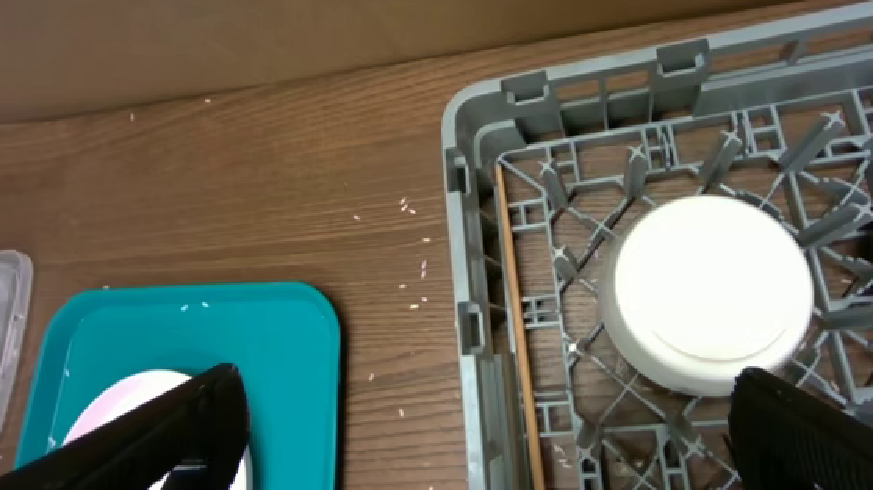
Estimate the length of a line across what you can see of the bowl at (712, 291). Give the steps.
Physical size ≈ 11.0 cm
Edge pixels: (613, 342), (800, 246)
Size in the image = √((800 - 613)² + (342 - 246)²) = 210 px
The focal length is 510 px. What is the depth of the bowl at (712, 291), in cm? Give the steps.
Distance = focal length × physical size / size in the image = 510 × 11.0 / 210 = 26.7 cm
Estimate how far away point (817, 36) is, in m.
0.286
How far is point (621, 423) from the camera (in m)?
0.338
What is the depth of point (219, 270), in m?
0.456
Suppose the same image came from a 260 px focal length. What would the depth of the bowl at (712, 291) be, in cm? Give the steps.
Distance = focal length × physical size / size in the image = 260 × 11.0 / 210 = 13.6 cm
